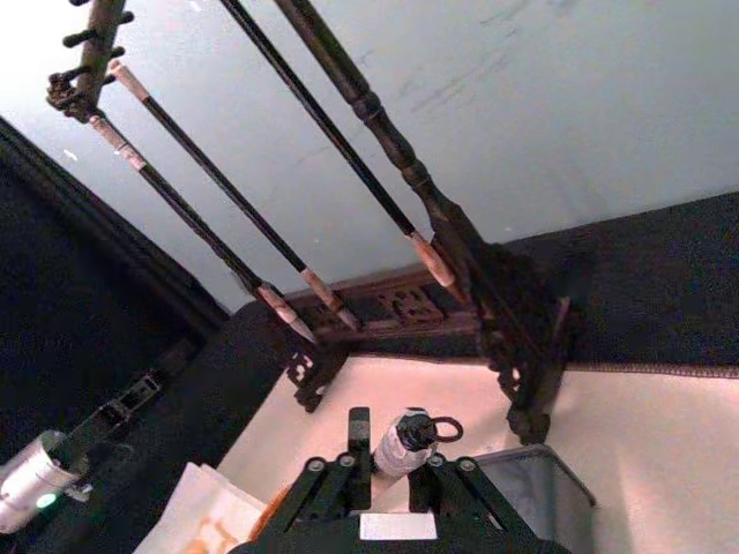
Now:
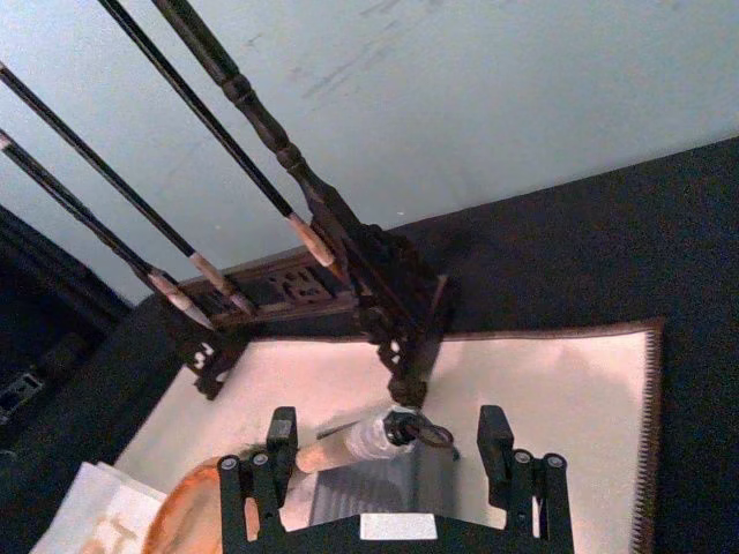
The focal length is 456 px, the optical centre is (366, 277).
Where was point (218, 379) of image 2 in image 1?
[318, 392]
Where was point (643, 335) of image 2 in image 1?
out of view
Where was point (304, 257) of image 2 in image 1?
[418, 276]
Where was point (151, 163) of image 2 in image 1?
[258, 179]
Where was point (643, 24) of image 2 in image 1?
out of view
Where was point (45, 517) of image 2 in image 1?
[155, 513]
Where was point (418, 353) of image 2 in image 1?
[539, 383]
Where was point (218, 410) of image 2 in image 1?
[318, 423]
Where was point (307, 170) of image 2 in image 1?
[433, 187]
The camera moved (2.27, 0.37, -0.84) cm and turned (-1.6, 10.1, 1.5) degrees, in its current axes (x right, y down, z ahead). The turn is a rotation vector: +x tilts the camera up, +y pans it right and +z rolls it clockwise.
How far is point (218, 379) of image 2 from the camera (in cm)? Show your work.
Match in image 1: (318, 392)
Lens distortion: small
Without the rotation = (318, 392) rotated by (1.6, -10.1, -1.5) degrees = (238, 385)
Disparity in x = 238 - 218 = 20 px
Pixels from centre = 238 - 366 = -128 px
Depth = (focal length · move right - pixels from centre · move ahead) / disparity = (456 · 2.27 - (-128) · (-0.84)) / 20 = (1035.12 - 107.52) / 20 = 927.6 / 20 = 46.4 cm
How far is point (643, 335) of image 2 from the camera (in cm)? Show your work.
Match in image 1: out of view, so can't triangulate
Depth ≈ 22.5 cm
